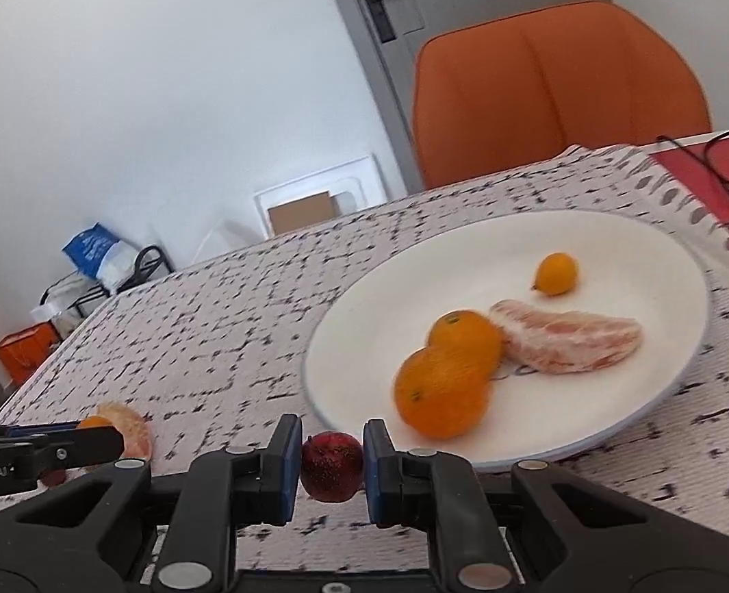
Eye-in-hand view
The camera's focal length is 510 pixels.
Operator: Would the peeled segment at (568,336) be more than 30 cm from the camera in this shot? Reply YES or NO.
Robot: NO
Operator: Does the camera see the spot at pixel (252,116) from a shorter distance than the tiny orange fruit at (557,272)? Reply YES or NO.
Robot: NO
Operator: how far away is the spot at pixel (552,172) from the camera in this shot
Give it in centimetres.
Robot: 46.4
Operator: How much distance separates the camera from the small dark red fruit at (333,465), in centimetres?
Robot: 11.9
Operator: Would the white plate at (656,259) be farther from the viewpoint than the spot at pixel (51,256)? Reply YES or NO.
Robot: NO
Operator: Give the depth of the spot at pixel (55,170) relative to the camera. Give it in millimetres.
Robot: 1841
